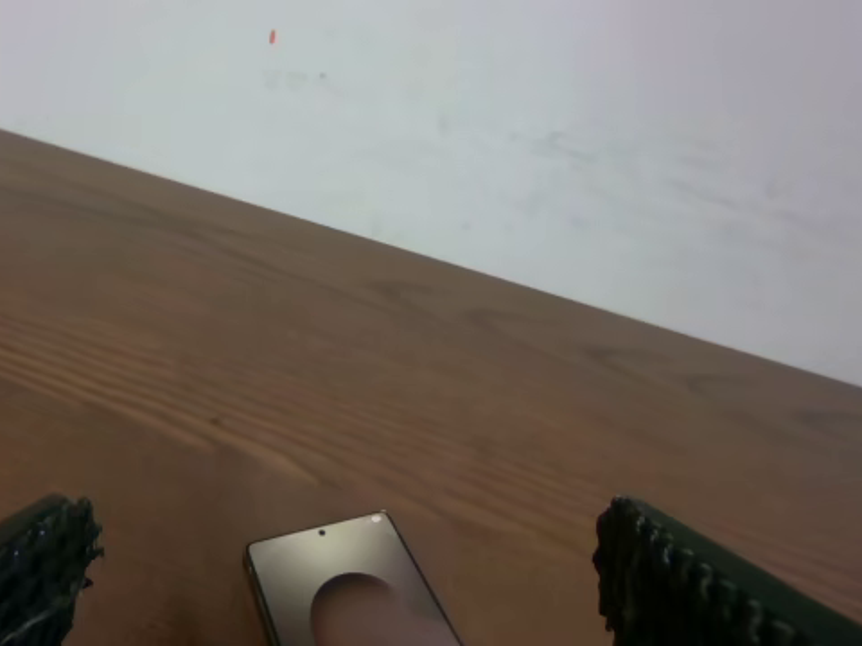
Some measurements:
1. How far do the arm's fingertips sit from the phone, in inches?
7.4 in.
